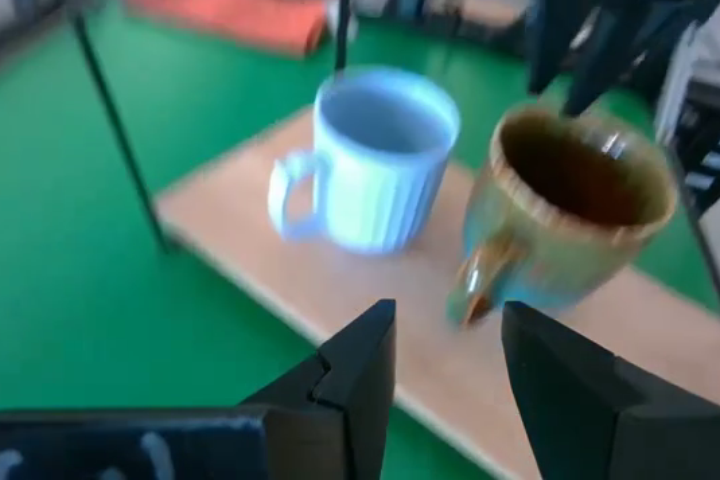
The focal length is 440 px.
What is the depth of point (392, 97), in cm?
29.1
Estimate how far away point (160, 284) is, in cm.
33.5
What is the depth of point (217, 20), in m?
0.571
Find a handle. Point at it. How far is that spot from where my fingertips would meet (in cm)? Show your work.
Where the fingertips would meet: pixel (452, 319), depth ≈ 11.0 cm
Handle: pixel (471, 300), depth ≈ 23.8 cm
Ahead = object depth - fingertip depth = 23.8 - 11.0 = 12.8 cm
Right of the fingertips ≈ 2.3 cm
Down from the fingertips ≈ 1.2 cm
Total distance = √(ahead² + right² + down²) = √(12.8² + 2.3² + 1.2²) = 13.1 cm
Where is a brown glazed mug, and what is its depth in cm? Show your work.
Pixel: (547, 252)
Edge pixels: (468, 205), (646, 242)
Size in pixels = √((646 - 468)² + (242 - 205)²) = 182 px
True size ≈ 9.4 cm
Depth = focal length × true size / size in pixels = 440 × 9.4 / 182 = 22.7 cm
